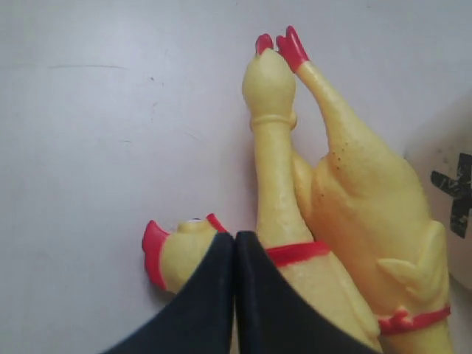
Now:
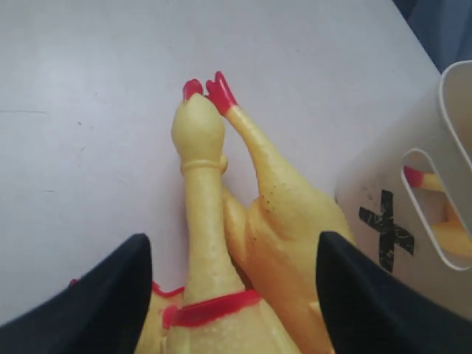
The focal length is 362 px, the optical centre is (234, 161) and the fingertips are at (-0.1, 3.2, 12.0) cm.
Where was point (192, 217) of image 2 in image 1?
[262, 170]
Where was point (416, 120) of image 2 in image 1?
out of view
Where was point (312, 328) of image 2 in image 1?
[379, 284]
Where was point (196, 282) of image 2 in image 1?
[267, 229]
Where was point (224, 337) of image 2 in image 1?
[295, 281]
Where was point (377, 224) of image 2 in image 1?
[451, 189]
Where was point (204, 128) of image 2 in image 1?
[276, 84]
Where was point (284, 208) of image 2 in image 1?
[355, 165]
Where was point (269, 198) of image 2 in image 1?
[340, 155]
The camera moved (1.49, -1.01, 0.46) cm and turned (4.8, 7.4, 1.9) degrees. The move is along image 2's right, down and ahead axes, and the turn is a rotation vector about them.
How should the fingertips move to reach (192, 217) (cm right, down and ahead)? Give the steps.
In image 1: (262, 170)
Lens distortion: small
Corrected for the turn = (262, 170) rotated by (-4.8, -7.4, -1.9) degrees = (216, 200)
Disparity in x = 216 − 192 = 24 px
Pixels from centre = 216 − 234 = -18 px
Depth = (focal length × move right − pixels from centre × move ahead) / disparity = (362 × 1.49 − (-18) × 0.46) / 24 = (539.38 − (-8.28)) / 24 = 547.66 / 24 = 22.8 cm
Right of the camera = (x − centre x) × depth / focal length = (192 − 234) × 22.8 / 362 = -2.6 cm
Down from the camera = (y − centre y) × depth / focal length = (217 − 161) × 22.8 / 362 = 3.5 cm
Offset = (right, down, depth) − fingertips = (-2.6, 3.5, 22.8) − (-0.1, 3.2, 12.0) = (-2.5, 0.3, 10.8) cm
Between the fingers? no
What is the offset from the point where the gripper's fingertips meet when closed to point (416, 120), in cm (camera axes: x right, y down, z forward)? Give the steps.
In image 1: out of view, so can't triangulate
Estimated depth ≈ 25.0 cm
Right of the camera ≈ 12.4 cm
Down from the camera ≈ -2.8 cm
Offset = (right, down, depth) − fingertips = (12.4, -2.8, 25.0) − (-0.1, 3.2, 12.0) = (12.5, -6.0, 13.0) cm
Between the fingers? no
